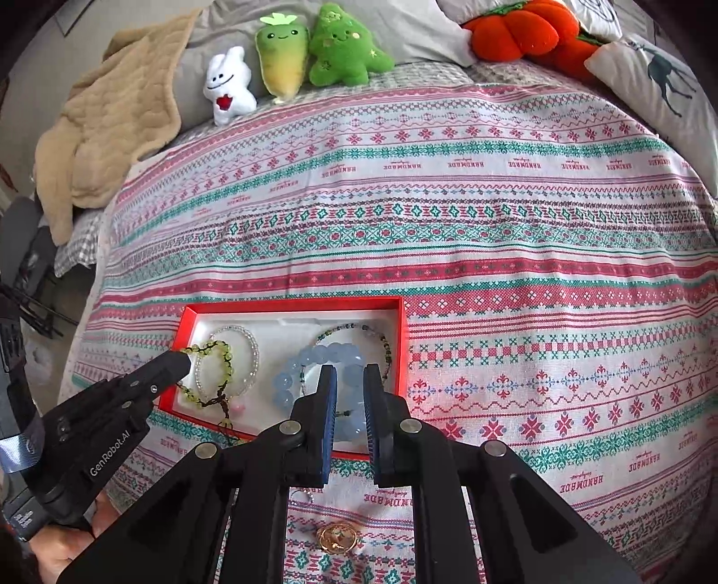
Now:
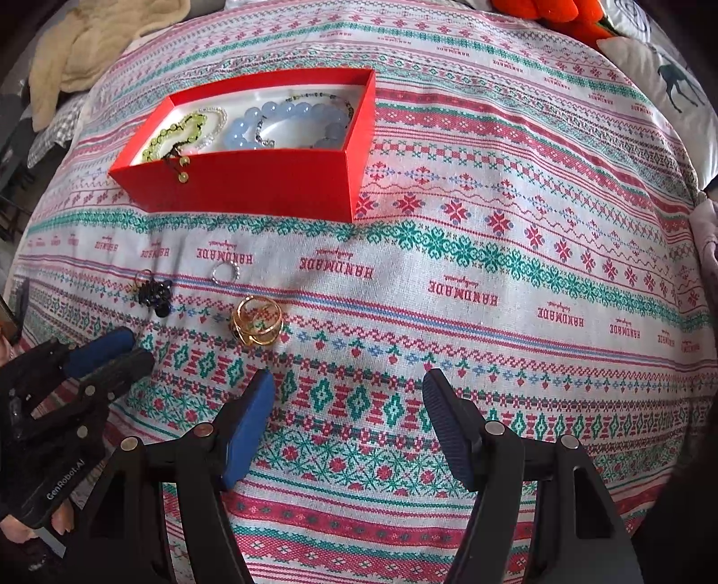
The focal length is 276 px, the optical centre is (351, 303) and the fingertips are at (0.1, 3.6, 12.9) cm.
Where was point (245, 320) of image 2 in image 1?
[326, 529]
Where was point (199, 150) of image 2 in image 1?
[244, 396]
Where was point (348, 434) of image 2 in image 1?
out of view
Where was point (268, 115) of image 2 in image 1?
[306, 363]
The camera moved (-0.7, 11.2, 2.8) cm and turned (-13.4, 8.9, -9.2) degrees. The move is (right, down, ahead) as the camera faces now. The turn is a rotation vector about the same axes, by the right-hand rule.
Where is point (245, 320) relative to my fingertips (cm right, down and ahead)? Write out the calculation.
Match in image 1: (326, 529)
Lens distortion: too large to triangulate
Estimated depth ~ 14.8 cm
Right of the camera ~ -6.0 cm
Down from the camera ~ 1.0 cm
Offset = (right, down, depth) - fingertips = (-6.0, 1.0, 14.8) - (0.1, 3.6, 12.9) = (-6.1, -2.6, 1.9) cm
If I closed now, would that point be between the fingertips? no
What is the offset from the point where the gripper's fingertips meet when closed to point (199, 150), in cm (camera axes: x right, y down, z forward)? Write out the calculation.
Match in image 1: (244, 396)
Lens distortion: too large to triangulate
Estimated depth ~ 14.6 cm
Right of the camera ~ -10.4 cm
Down from the camera ~ -10.4 cm
Offset = (right, down, depth) - fingertips = (-10.4, -10.4, 14.6) - (0.1, 3.6, 12.9) = (-10.5, -14.0, 1.7) cm
If I closed now, would that point be between the fingertips? no
